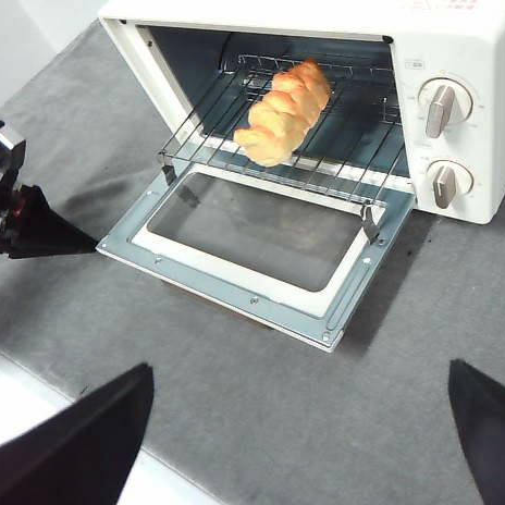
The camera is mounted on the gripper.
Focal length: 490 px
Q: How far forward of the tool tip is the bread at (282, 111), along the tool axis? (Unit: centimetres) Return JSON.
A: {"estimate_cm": 34.0}
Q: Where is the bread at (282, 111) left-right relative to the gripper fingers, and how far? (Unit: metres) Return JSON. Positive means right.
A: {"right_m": -0.016}
